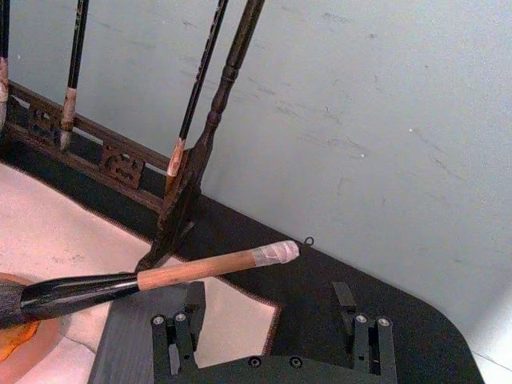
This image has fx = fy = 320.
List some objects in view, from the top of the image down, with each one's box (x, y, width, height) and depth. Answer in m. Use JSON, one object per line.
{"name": "dark wooden brush stand", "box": [2, 0, 262, 270], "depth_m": 0.323}
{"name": "beige felt mat", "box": [0, 163, 279, 221], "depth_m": 0.309}
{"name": "large calligraphy brush", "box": [0, 241, 299, 88], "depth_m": 0.204}
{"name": "orange round dish", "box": [0, 273, 59, 111], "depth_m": 0.209}

